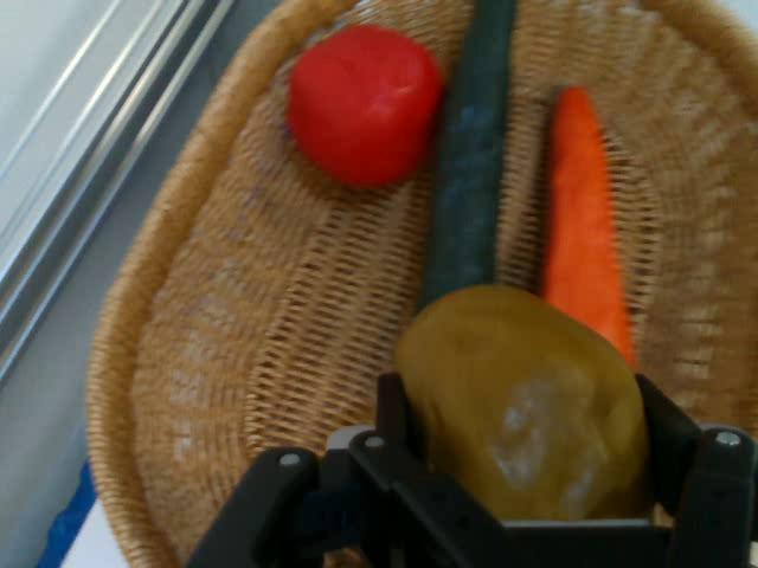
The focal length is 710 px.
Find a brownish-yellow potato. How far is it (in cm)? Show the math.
Pixel: (527, 407)
Edges: (417, 414), (640, 394)
Size in the image = √((640 - 417)² + (414 - 394)²) = 224 px
Real size ≈ 4.9 cm
Depth = focal length × real size / size in the image = 710 × 4.9 / 224 = 15.5 cm
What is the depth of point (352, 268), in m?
0.383
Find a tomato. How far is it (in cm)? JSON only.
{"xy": [361, 104], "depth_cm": 33.9}
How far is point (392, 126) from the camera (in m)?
0.345
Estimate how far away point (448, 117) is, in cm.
34.5
